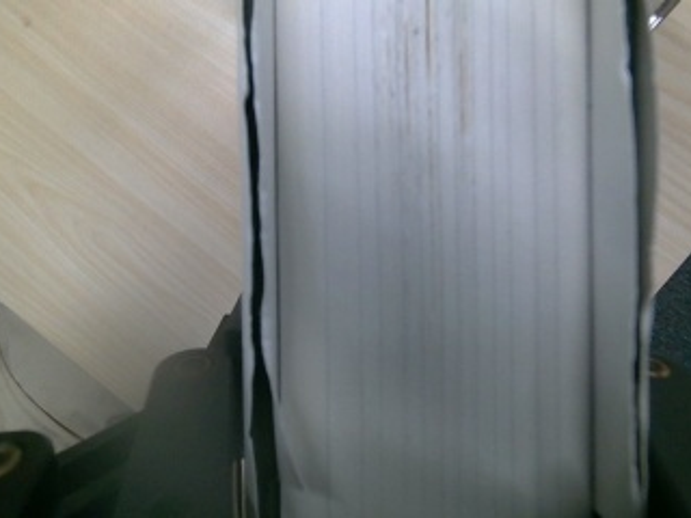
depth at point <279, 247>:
6.4 centimetres
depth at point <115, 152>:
28.6 centimetres
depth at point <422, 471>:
6.4 centimetres
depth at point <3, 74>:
28.8 centimetres
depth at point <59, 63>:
28.5 centimetres
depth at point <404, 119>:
6.2 centimetres
